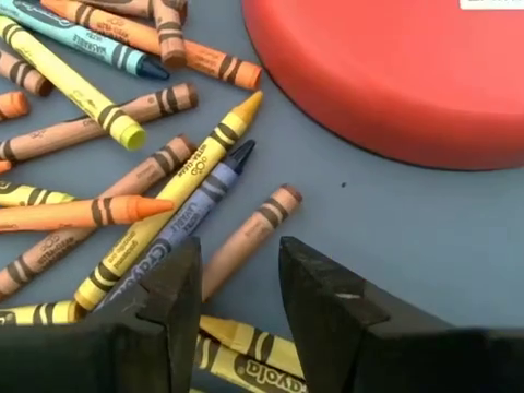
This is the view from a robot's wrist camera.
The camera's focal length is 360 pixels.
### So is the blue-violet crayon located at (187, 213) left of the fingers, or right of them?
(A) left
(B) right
A

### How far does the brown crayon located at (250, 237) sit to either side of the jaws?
Right 0.2 centimeters

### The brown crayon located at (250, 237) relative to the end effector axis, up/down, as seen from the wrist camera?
Up 0.5 centimeters

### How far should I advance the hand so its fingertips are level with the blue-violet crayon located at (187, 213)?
1.0 centimeters

